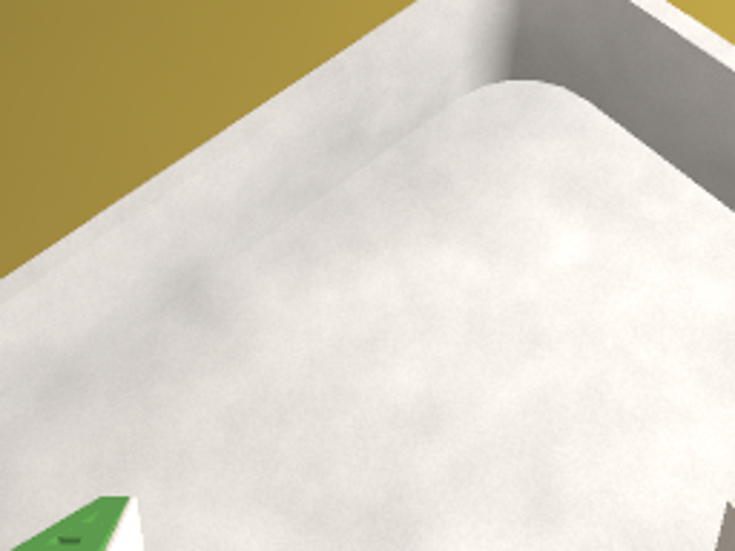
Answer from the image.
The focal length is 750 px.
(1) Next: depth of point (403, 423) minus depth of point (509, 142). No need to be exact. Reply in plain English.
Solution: Roughly -0.04 m.
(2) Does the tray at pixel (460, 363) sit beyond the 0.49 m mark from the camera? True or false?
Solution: false
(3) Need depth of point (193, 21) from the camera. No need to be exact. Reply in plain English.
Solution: The camera is 0.27 m from point (193, 21).
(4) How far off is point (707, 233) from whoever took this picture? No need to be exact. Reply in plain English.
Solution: It's about 0.21 m away.
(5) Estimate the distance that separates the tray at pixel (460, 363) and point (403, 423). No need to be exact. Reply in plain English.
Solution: Straight line: 0.02 m.
